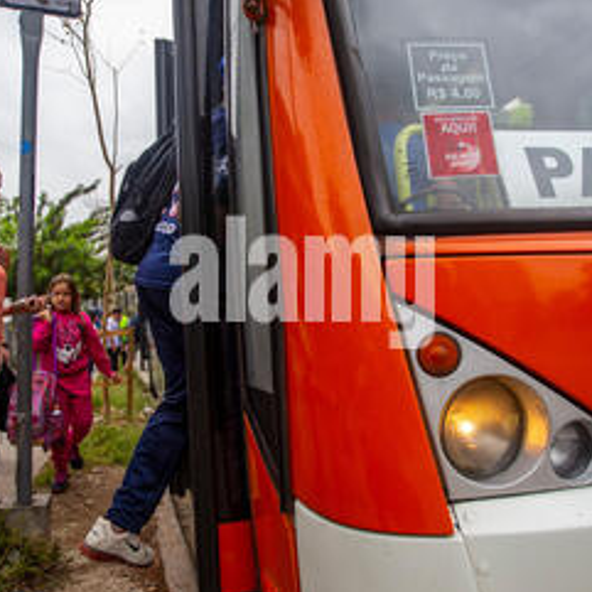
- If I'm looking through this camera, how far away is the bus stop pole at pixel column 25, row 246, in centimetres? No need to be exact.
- 272 centimetres
